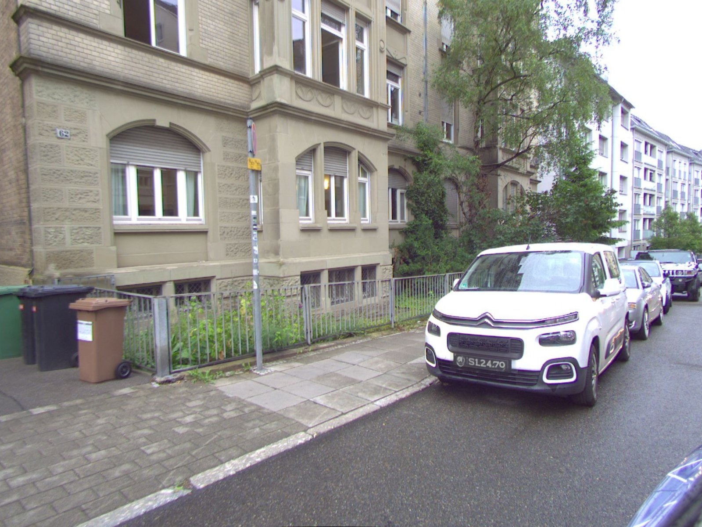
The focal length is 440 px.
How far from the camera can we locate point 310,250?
1029 centimetres

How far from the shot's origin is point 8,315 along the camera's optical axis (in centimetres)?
630

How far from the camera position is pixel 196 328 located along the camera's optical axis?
6085mm

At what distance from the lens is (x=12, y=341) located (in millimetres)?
6357

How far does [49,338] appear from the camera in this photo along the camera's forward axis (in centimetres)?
531

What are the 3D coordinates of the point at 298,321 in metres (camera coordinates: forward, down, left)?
(7.30, 0.94, 0.89)

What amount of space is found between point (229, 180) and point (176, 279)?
8.05 ft

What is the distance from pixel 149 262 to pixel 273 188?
3.02 meters

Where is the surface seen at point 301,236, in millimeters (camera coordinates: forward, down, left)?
(10055, -609, 1163)

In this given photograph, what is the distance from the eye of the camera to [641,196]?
164ft

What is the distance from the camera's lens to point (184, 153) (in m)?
9.08

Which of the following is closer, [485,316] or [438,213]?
[485,316]

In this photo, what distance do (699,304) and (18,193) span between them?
18836 mm

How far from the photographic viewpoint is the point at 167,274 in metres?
8.54

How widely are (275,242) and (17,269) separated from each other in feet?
16.0

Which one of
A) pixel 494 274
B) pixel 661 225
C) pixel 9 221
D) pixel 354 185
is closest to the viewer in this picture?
pixel 494 274

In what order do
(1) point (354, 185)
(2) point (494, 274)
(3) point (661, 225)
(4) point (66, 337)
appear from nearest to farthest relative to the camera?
(4) point (66, 337), (2) point (494, 274), (1) point (354, 185), (3) point (661, 225)

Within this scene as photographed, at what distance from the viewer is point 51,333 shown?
5.41 metres

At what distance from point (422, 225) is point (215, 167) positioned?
8.48 metres

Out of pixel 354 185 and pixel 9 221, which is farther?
pixel 354 185

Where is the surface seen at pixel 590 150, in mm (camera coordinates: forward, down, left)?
(27751, -6772, -14908)

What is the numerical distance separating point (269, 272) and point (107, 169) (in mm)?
3823

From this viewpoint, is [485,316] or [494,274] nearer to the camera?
[485,316]
